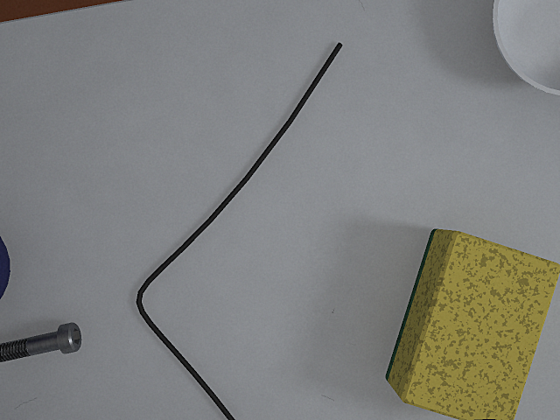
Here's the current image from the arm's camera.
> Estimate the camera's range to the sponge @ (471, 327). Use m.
0.298
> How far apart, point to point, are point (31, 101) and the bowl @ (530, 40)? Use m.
0.335
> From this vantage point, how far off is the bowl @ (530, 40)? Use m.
0.337
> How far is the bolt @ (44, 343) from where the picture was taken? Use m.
0.312
